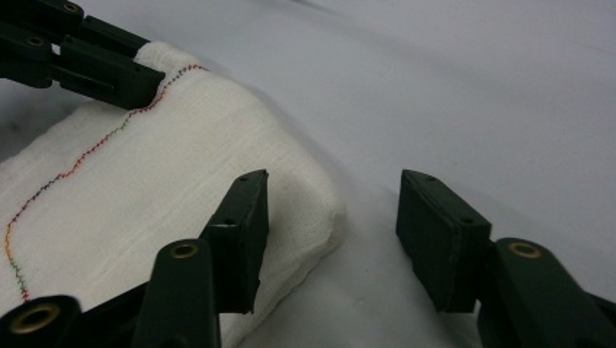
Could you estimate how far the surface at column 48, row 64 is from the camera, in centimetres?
13 cm.

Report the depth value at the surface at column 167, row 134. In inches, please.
5 in.

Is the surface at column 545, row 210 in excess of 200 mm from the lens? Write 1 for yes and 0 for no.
0

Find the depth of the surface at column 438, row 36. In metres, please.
0.15 m.

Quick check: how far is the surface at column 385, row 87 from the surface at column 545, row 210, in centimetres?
8 cm.

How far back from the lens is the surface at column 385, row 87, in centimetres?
14 cm.

